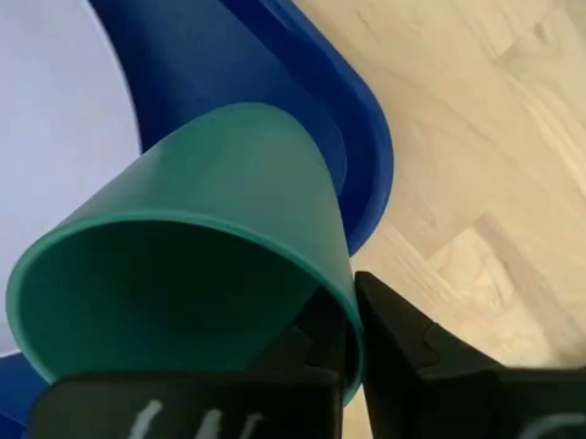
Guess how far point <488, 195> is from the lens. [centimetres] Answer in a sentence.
It's about 22.1 cm away.
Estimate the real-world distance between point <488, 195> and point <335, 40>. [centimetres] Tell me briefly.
Estimated: 12.2 cm.
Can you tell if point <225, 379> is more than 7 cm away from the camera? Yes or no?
No.
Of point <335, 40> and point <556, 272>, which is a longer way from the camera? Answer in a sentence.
Point <556, 272>, it's more distant.
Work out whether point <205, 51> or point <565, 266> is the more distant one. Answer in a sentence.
I'd go with point <565, 266>.
